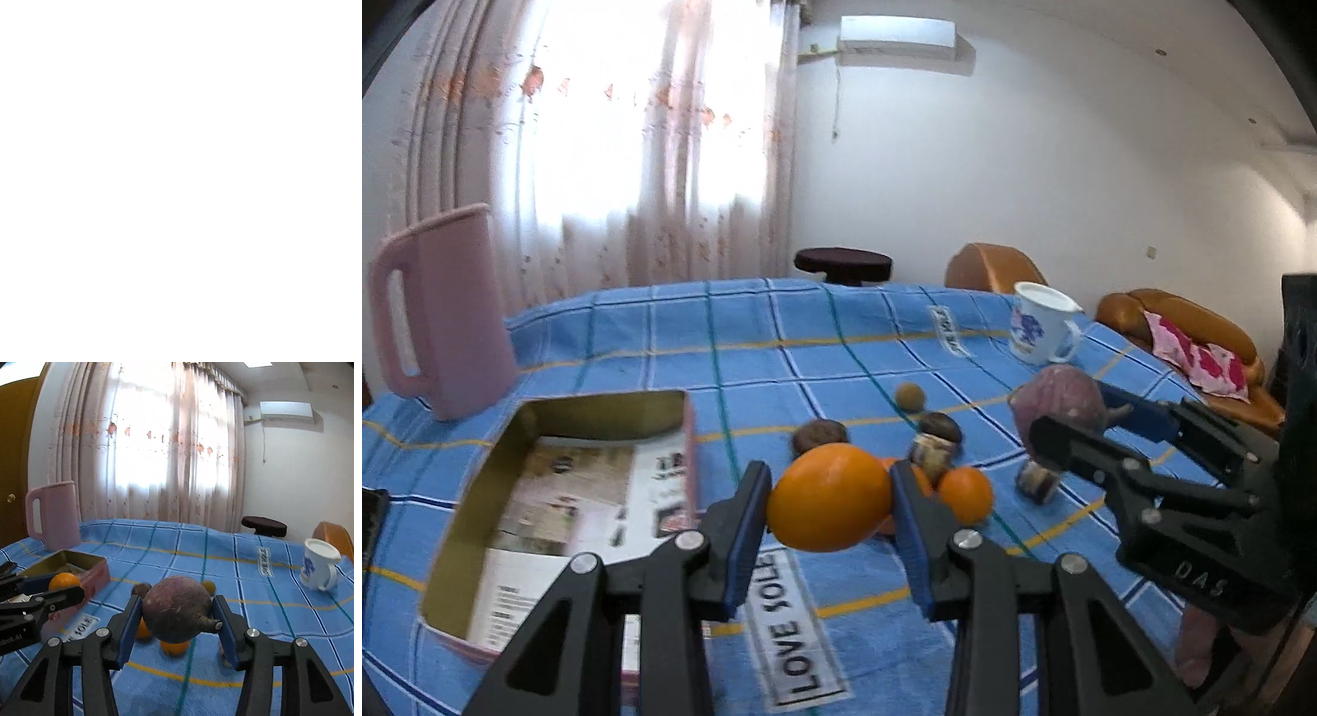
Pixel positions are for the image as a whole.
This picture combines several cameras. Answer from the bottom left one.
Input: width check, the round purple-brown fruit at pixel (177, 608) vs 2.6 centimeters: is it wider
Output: yes
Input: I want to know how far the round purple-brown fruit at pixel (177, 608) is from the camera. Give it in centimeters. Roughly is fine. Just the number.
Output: 10
